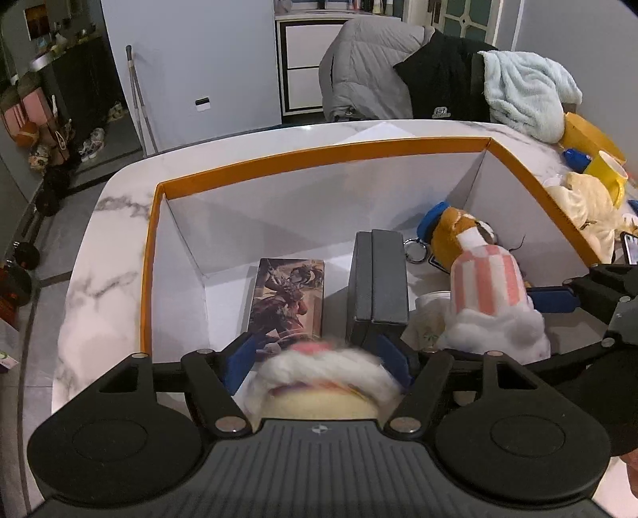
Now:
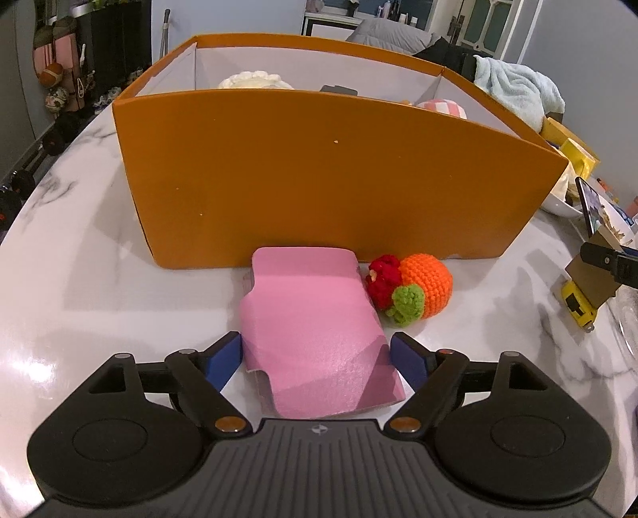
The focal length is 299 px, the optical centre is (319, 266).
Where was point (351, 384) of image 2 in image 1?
out of view
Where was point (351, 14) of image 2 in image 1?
[322, 6]
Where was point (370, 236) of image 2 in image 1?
hidden
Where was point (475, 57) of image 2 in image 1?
[481, 53]
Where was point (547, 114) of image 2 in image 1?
[565, 109]
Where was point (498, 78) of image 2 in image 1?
[510, 76]
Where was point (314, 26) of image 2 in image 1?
[287, 29]
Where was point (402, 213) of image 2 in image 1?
hidden
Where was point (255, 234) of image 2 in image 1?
hidden
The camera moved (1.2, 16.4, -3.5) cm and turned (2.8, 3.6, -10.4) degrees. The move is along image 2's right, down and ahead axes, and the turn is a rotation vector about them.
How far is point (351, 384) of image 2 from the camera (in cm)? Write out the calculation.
Same point in image 1: out of view, so can't triangulate
Estimated depth ≈ 12.8 cm
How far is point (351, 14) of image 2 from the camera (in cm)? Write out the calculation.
Same point in image 1: (322, 6)
Lens distortion: too large to triangulate
Estimated depth ≈ 163.2 cm
